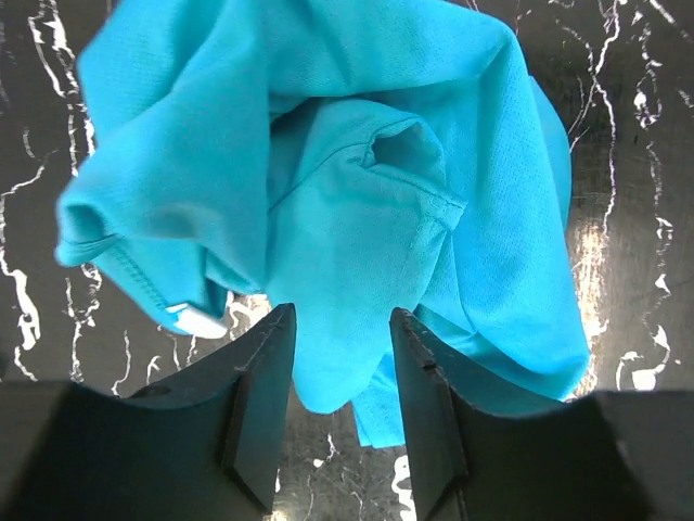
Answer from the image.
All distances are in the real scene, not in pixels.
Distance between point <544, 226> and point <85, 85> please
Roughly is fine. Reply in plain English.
Straight line: 19 cm.
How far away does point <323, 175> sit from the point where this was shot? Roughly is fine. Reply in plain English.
Its depth is about 18 cm.
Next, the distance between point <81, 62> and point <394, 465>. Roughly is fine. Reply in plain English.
Around 27 cm, point to point.
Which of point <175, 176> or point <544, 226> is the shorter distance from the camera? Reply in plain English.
Point <175, 176> is the nearer one.
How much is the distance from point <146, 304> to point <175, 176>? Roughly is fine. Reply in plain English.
roughly 9 cm
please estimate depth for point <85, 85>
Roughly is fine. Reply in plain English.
About 15 cm.
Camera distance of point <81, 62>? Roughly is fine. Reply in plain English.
15 cm, roughly.
